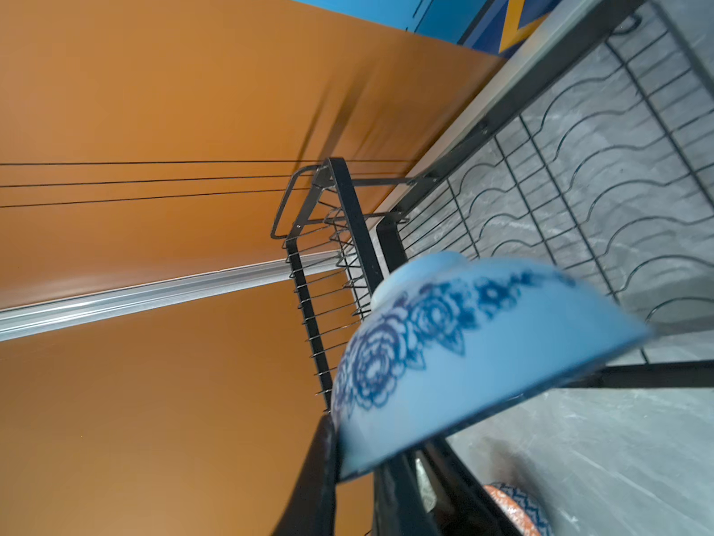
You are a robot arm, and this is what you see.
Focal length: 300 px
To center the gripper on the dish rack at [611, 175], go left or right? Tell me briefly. Hmm, right.
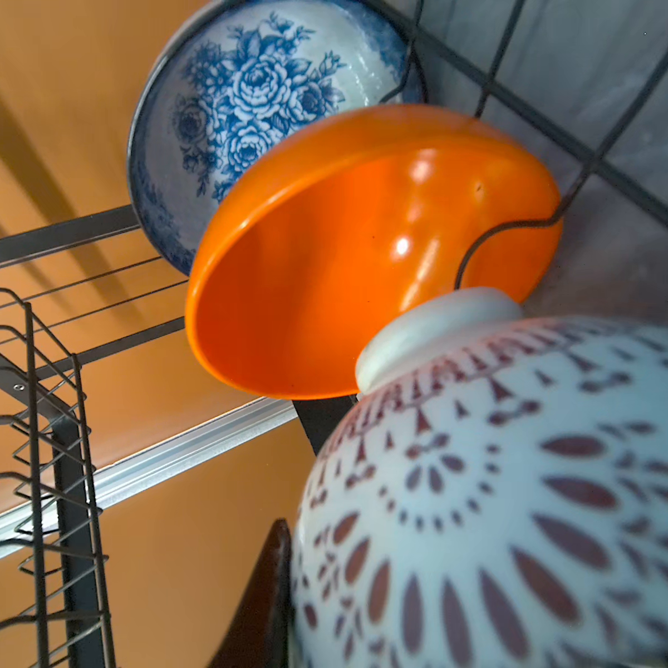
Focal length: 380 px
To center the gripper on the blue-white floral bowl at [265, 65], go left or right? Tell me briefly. Hmm, left.
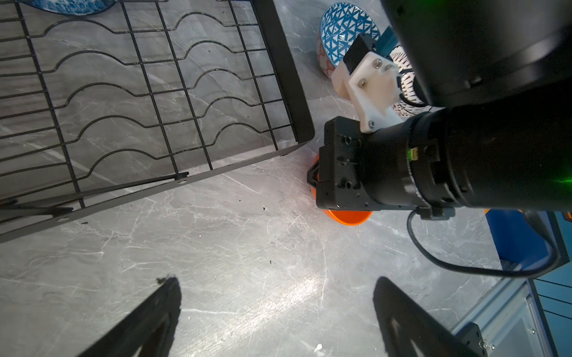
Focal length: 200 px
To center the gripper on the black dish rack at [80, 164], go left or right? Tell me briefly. Hmm, left.
